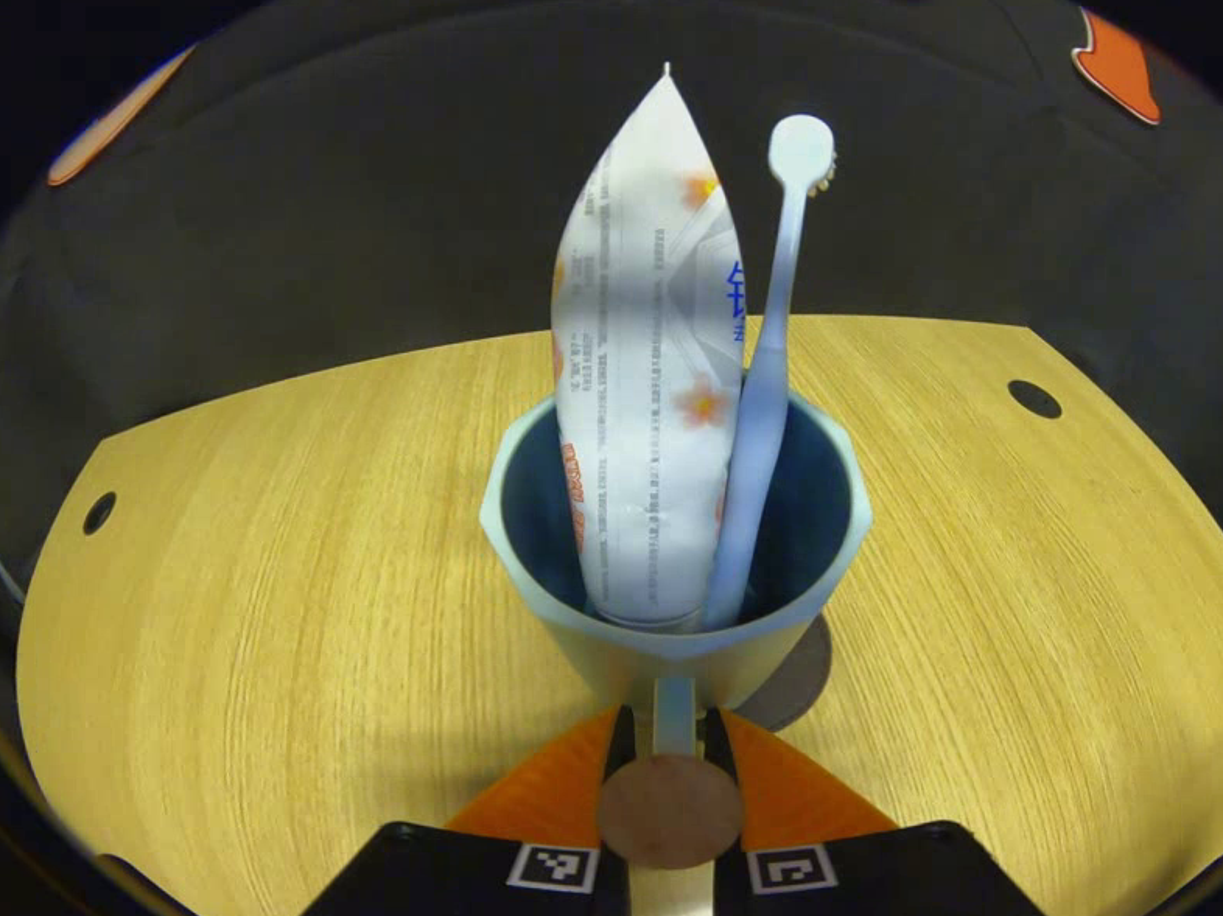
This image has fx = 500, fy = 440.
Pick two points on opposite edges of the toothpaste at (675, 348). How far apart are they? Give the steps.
Actual size ≈ 3.5 cm
Edges: (554, 348), (741, 348)
Size in the image = 741 - 554 = 187 px
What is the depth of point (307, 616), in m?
0.191
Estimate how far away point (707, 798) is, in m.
0.078
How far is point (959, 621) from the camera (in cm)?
19.2
